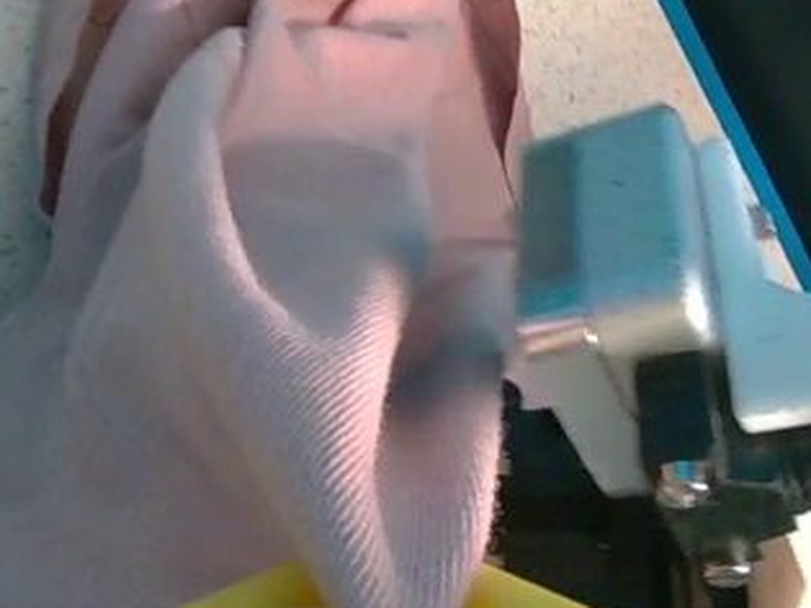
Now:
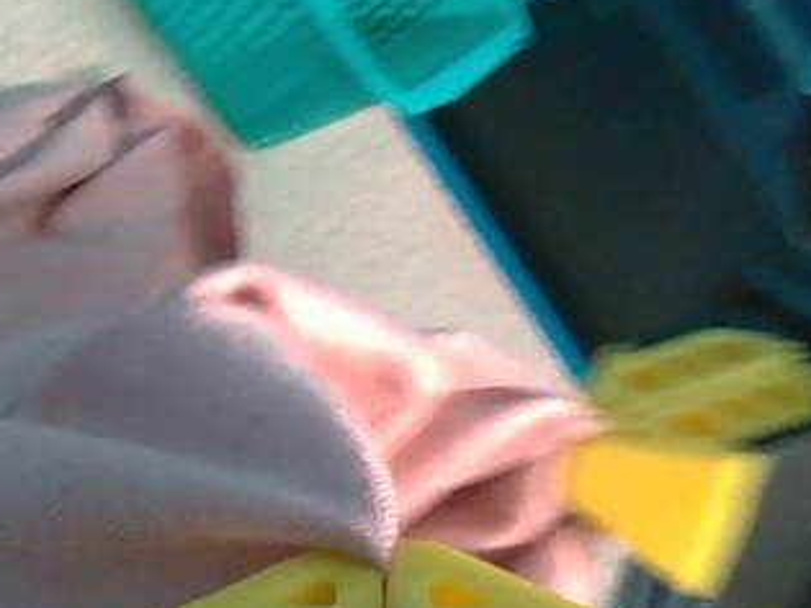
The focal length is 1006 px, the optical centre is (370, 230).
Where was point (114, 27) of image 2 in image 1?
out of view
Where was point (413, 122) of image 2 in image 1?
out of view
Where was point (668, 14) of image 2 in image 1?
out of view
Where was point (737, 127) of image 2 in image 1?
out of view
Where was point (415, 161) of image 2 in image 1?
out of view
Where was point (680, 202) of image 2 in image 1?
out of view
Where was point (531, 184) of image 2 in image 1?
out of view
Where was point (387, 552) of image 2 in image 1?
on the gripper
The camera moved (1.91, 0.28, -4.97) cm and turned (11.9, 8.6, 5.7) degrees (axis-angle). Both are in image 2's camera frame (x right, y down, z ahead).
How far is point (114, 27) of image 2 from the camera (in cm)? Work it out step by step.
Match in image 1: out of view, so can't triangulate
Depth ≈ 52.2 cm
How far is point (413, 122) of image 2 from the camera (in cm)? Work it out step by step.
Match in image 1: out of view, so can't triangulate
Depth ≈ 74.1 cm
